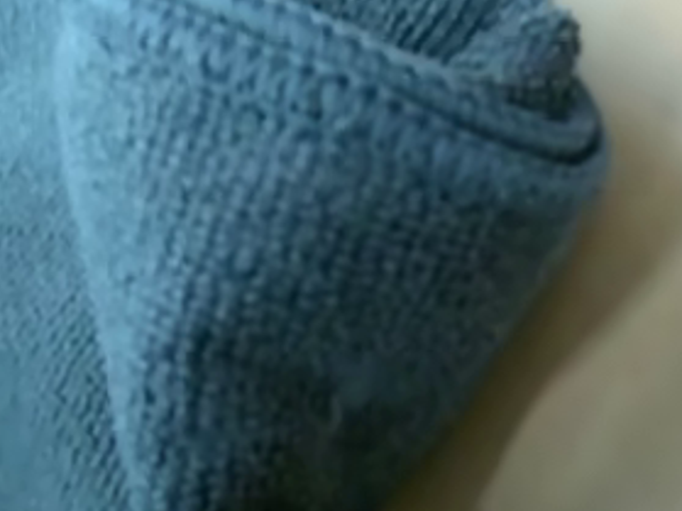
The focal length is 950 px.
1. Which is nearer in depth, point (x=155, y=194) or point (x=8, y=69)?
point (x=155, y=194)
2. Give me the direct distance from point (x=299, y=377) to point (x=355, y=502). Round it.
2 cm
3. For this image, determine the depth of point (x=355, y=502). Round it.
11 cm
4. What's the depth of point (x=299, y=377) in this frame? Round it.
10 cm
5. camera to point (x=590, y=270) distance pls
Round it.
11 cm
